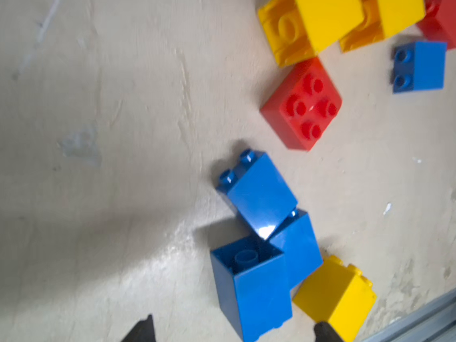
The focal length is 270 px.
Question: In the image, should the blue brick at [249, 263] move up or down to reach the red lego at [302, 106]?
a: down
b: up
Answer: b

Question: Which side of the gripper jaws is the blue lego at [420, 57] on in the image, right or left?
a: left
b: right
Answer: b

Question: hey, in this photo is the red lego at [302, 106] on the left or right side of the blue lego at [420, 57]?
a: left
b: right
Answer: a

